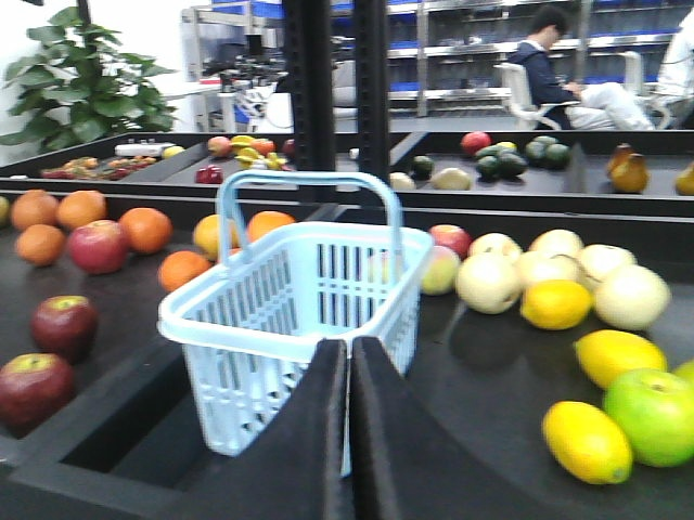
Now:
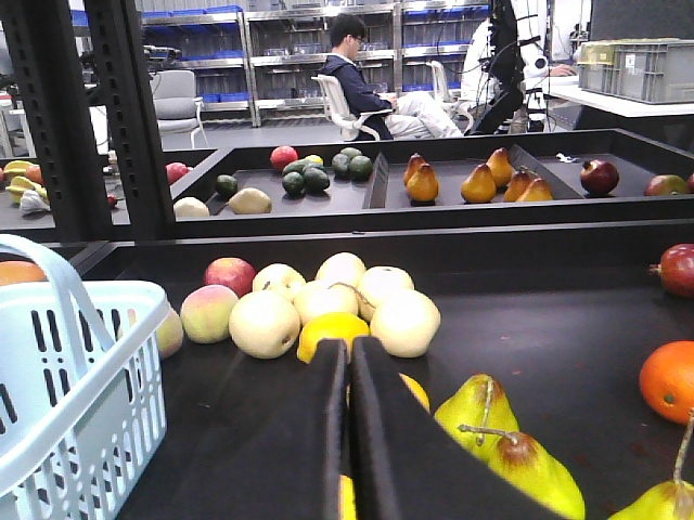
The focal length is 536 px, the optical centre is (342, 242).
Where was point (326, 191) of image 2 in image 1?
[520, 176]
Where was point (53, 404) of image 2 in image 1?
[321, 321]
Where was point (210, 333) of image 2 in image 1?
[436, 286]
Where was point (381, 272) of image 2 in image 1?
[602, 249]
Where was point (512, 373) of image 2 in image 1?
out of view
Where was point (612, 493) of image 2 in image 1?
out of view
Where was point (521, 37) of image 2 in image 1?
out of view
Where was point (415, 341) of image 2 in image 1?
[642, 315]
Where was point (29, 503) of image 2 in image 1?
hidden
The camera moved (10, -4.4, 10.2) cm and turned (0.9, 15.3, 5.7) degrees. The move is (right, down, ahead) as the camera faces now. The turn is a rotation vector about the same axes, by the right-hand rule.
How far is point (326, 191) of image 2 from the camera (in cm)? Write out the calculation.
Match in image 1: (520, 176)
Lens distortion: small
Without the rotation = (520, 176) rotated by (-0.9, -15.3, -5.7) degrees = (364, 178)
Shift in x = 364 - 326 = 38 px
Pixels from centre = 364 - 342 = 22 px
Depth = (focal length * move right - pixels from centre * move ahead) / shift = (536 * 10 - 22 * 10.2) / 38 = (5360 - 224.4) / 38 = 5135.6 / 38 = 135.1 cm
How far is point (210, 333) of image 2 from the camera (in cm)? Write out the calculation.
Match in image 1: (436, 286)
Lens distortion: small
Without the rotation = (436, 286) rotated by (-0.9, -15.3, -5.7) degrees = (296, 292)
Shift in x = 296 - 210 = 86 px
Pixels from centre = 296 - 342 = -46 px
Depth = (focal length * move right - pixels from centre * move ahead) / shift = (536 * 10 - (-46) * 10.2) / 86 = (5360 - (-469.2)) / 86 = 5829.2 / 86 = 67.8 cm
